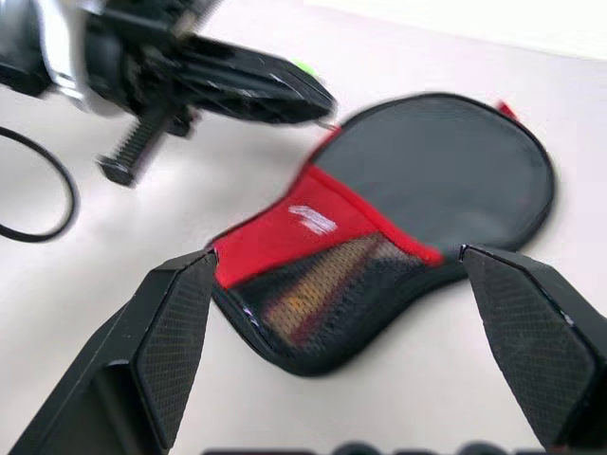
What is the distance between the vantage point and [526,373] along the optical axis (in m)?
0.075

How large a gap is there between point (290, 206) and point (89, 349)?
227 millimetres

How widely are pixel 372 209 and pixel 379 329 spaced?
0.089 m

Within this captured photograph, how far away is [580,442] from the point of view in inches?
2.45

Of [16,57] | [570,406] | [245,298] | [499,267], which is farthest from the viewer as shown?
[245,298]

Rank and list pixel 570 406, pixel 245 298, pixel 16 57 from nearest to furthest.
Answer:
pixel 570 406
pixel 16 57
pixel 245 298

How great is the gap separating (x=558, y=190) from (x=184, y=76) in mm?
270

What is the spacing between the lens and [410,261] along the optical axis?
0.823ft

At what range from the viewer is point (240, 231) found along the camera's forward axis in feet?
0.910

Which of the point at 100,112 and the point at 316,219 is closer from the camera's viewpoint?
the point at 100,112

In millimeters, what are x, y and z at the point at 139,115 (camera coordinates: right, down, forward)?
(-86, -61, 202)

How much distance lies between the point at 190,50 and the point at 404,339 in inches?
7.83

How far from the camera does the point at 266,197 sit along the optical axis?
301mm

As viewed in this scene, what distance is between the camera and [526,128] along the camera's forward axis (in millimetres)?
311

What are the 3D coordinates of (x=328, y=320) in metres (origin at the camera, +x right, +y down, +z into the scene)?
(0.019, 0.059, 0.235)

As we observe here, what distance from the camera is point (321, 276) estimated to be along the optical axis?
252 mm

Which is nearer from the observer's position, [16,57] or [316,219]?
[16,57]

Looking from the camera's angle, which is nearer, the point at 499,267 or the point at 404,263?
the point at 499,267

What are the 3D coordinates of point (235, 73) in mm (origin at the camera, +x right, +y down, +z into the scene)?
(-31, -76, 183)

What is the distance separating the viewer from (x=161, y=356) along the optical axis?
0.068 meters

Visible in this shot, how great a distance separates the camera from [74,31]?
167mm

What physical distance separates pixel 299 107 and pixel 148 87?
0.081m

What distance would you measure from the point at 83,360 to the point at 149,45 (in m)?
0.159
